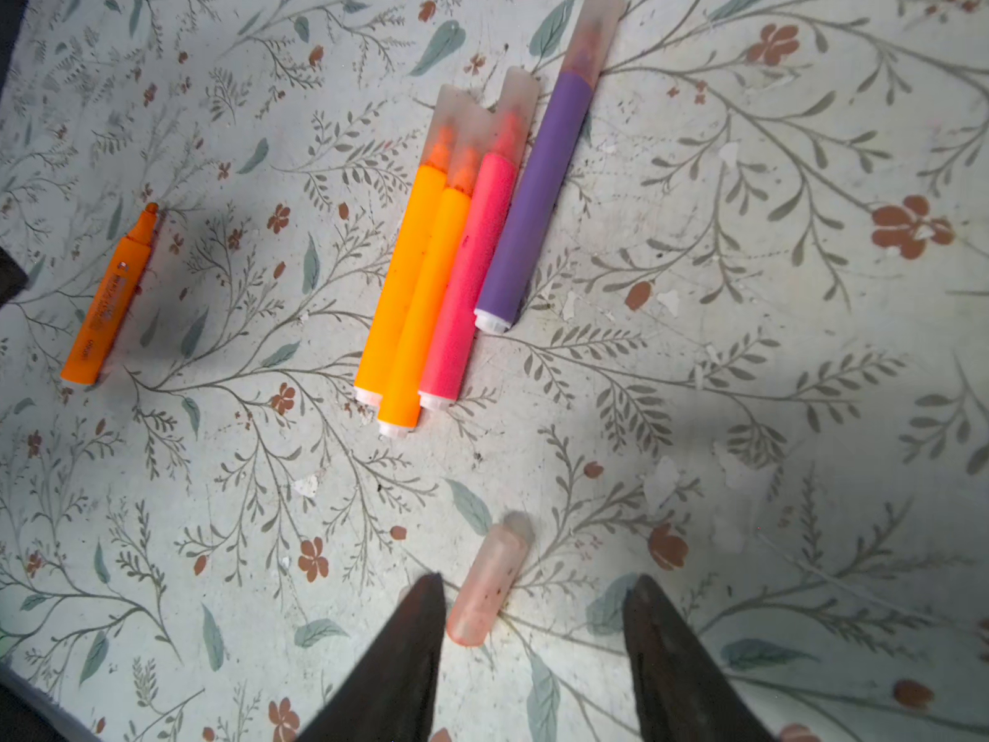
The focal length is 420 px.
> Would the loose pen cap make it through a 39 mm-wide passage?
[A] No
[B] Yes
[B]
